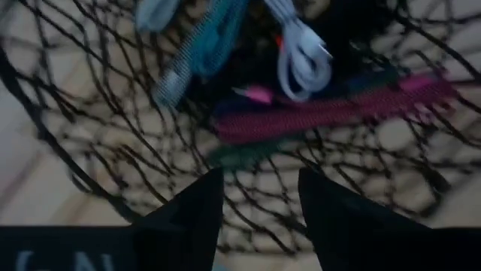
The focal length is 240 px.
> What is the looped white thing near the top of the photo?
It looks like a bundled white cord or cable.
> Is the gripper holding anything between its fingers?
No, there is nothing gripped between the two dark fingers.
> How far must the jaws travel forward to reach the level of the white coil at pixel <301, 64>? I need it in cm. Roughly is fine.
9 cm
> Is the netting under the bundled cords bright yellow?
No, it's black.
